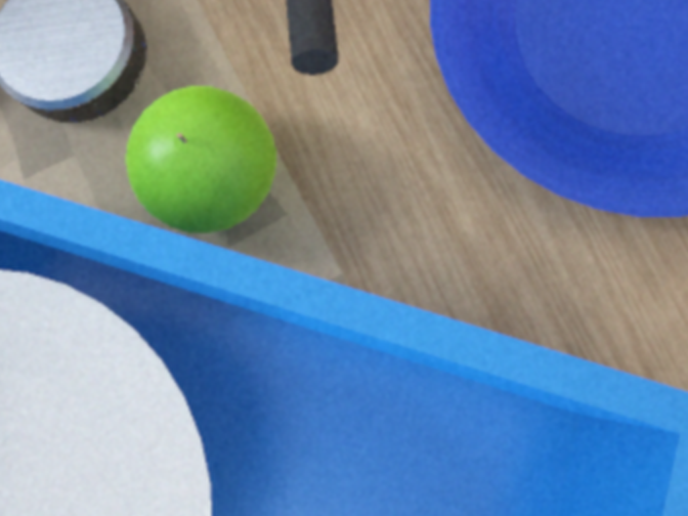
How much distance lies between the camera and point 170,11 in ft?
1.651

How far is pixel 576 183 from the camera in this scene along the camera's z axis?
449 mm

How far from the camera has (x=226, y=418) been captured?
18.22 inches

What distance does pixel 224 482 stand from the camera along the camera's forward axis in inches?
18.04

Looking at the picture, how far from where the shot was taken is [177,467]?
36.5 centimetres

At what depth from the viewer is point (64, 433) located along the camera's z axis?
0.383 meters

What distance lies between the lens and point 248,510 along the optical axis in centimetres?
45.5

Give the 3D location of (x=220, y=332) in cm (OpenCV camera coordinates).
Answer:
(-6.8, 4.0, 47.0)

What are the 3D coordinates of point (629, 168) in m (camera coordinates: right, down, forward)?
(0.158, -0.050, 0.457)

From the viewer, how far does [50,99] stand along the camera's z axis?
0.463 meters

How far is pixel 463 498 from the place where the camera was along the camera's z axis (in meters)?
0.448
